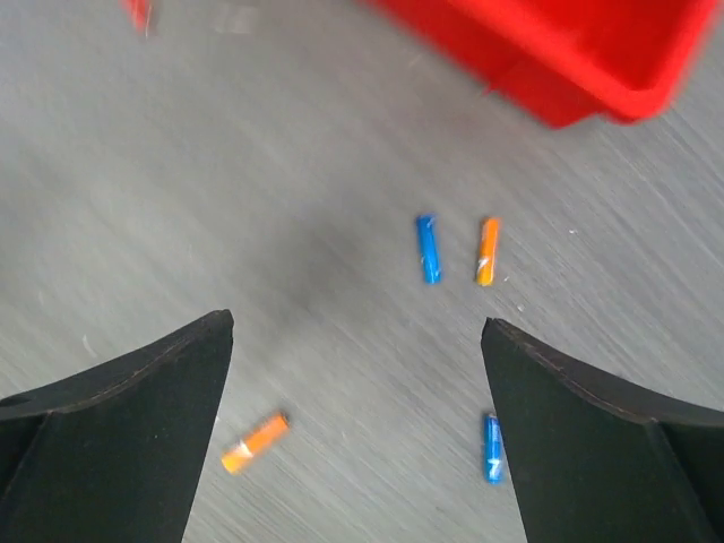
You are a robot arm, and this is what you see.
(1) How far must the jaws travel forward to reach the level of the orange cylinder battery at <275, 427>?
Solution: 1.4 cm.
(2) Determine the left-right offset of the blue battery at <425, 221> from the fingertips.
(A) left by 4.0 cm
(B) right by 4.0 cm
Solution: (B) right by 4.0 cm
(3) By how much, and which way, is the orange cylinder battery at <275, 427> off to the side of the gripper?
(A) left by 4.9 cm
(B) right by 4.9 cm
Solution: (A) left by 4.9 cm
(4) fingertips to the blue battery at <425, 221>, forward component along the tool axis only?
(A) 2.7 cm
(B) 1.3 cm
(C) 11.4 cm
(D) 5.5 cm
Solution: (C) 11.4 cm
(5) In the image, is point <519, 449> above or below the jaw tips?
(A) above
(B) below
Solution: (B) below
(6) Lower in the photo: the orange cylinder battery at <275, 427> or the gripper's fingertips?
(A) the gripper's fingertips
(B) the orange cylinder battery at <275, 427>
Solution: (B) the orange cylinder battery at <275, 427>
